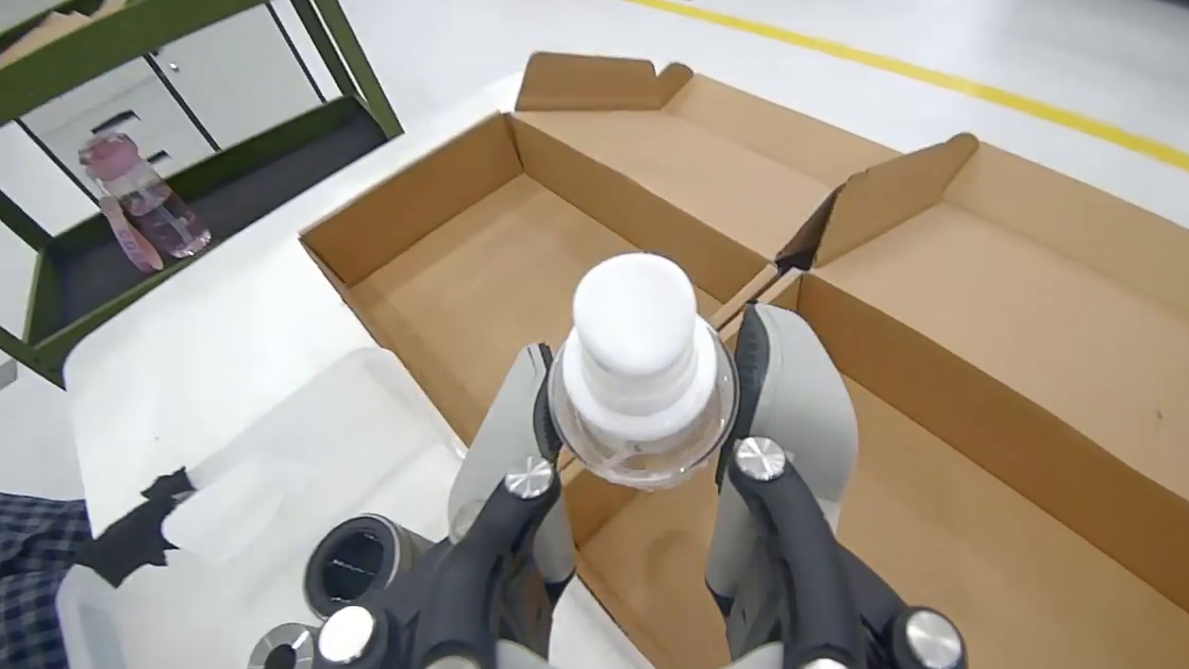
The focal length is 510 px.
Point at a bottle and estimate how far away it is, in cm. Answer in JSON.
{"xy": [110, 159], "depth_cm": 72.2}
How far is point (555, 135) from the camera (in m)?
0.440
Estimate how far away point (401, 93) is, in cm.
203.6
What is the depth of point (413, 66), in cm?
219.7
